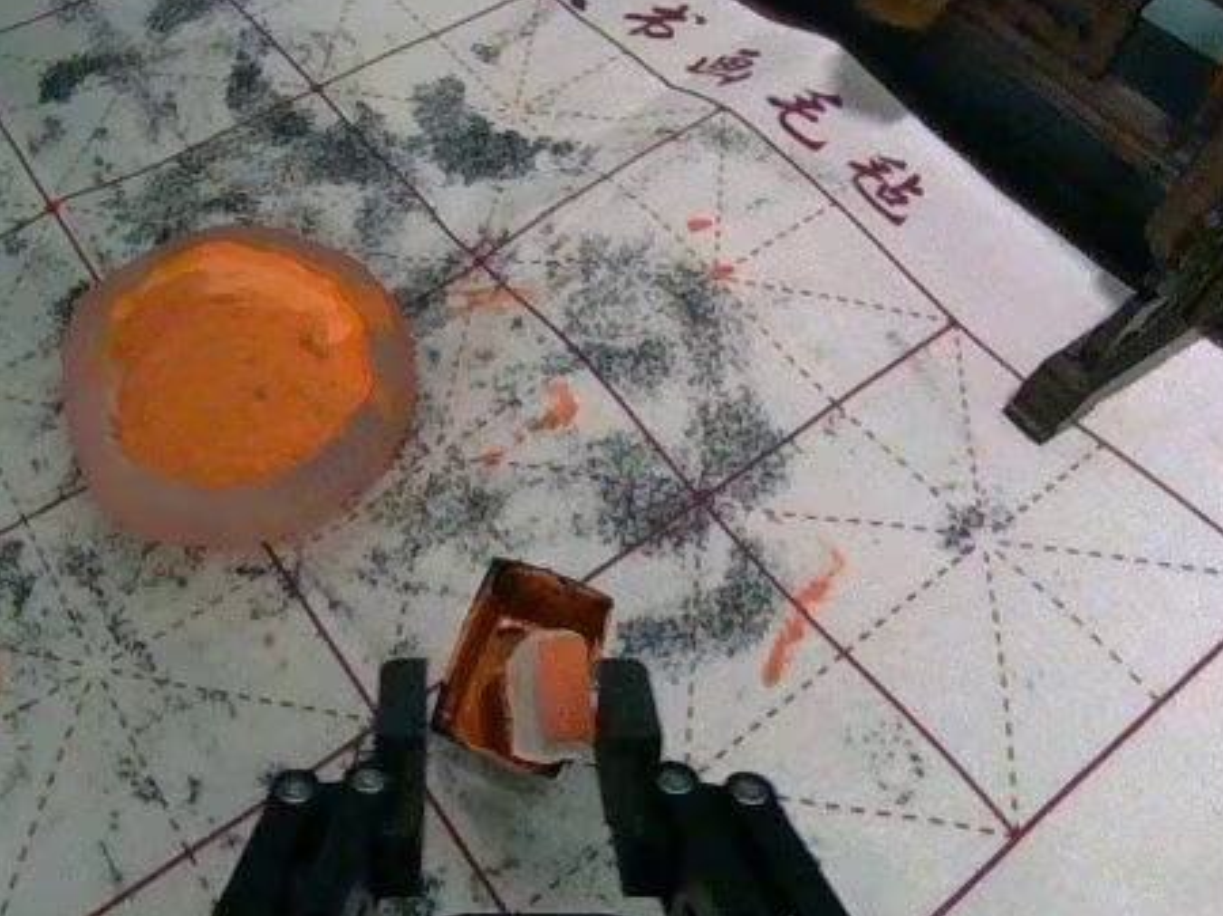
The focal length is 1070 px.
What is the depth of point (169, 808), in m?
0.236
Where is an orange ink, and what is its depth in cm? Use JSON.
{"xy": [237, 343], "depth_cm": 29.4}
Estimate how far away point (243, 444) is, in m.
0.275
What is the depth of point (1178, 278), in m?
0.249
